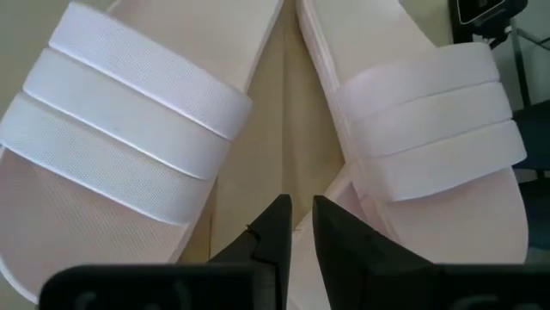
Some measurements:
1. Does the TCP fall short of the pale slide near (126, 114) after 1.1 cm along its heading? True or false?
True
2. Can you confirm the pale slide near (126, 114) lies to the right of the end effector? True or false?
False
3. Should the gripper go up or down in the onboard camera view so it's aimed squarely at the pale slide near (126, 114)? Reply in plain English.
Up, in the image.
